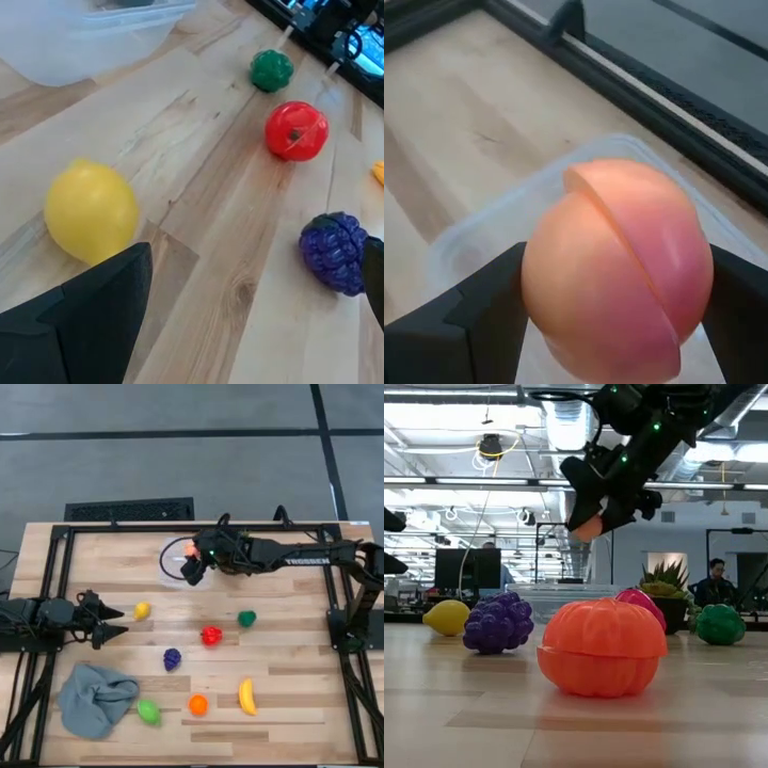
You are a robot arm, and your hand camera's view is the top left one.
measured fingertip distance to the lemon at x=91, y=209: 0.083 metres
